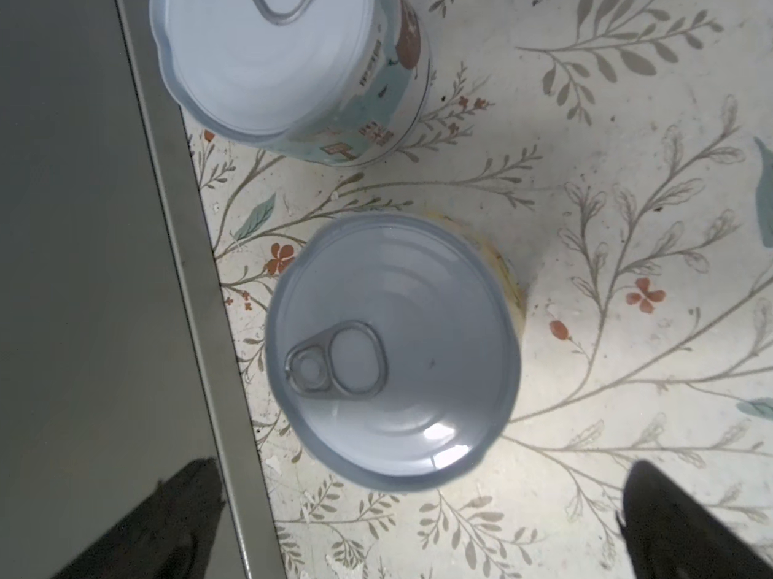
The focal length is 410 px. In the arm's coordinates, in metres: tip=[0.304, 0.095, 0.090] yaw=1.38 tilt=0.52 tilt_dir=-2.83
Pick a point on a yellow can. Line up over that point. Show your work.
Yellow can: pixel (392, 349)
Spot straight below the gripper: (437, 441)
Offset right in the image: about -0.013 m
Offset up in the image: about 0.023 m
Image right, in the arm's axes = (cos(yaw), sin(yaw)) = (cos(1.38), sin(1.38)) = (0.190, 0.982)
Image up, in the arm's axes = (-sin(yaw), cos(yaw)) = (-0.982, 0.190)
Move = offset right * image right + offset up * image up = -0.013 * (0.190, 0.982) + 0.023 * (-0.982, 0.190) = (-0.025, -0.008) m
New position = tip + move = (0.304, 0.095) + (-0.025, -0.008) = (0.279, 0.087) m
Distance to move = sqrt((-0.025)^2 + (-0.008)^2) = 0.026 m
Lined up before moving (within 0.02 m)? 0.026 >= 0.02, so no
